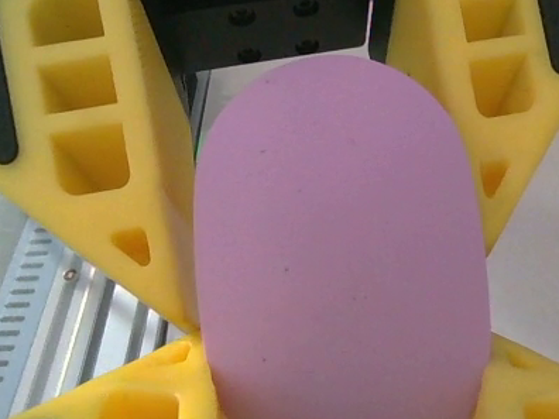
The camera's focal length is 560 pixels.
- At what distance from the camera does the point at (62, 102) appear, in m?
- approx. 0.092 metres
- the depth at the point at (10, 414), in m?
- approx. 0.395 metres
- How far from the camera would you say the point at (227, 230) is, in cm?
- approx. 7.7 centimetres
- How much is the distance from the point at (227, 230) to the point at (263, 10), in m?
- approx. 0.074 metres
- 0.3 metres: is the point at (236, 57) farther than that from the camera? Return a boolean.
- false
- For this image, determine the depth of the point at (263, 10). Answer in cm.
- approx. 13.1 centimetres
